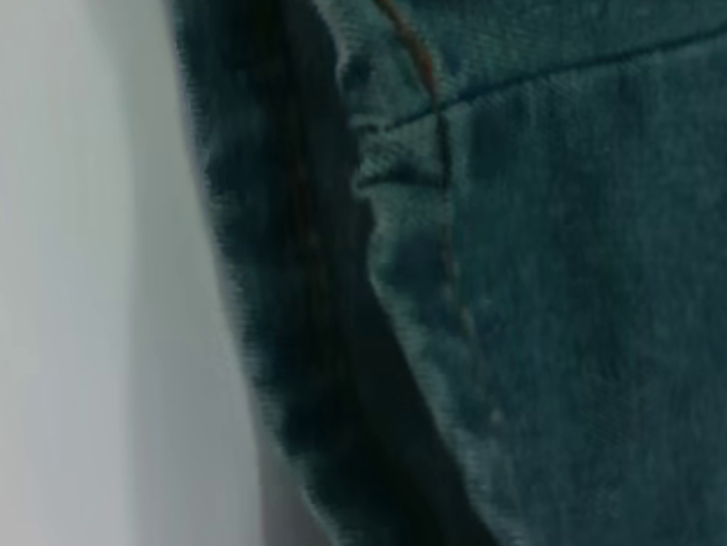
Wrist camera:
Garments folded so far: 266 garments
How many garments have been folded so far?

So far, 266 garments have been folded.

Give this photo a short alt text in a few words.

Close-up of folded denim with seams

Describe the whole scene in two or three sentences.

This is a blurry close-up of dark blue-green denim with stitched seams and folded edges. The fabric fills most of the view from the middle to the right. A plain, pale surface with soft shading lies to the left.

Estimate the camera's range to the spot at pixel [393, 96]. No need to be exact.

Approximately 7 inches.

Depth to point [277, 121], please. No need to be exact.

Approximately 8 inches.

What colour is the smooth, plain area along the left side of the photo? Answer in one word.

White

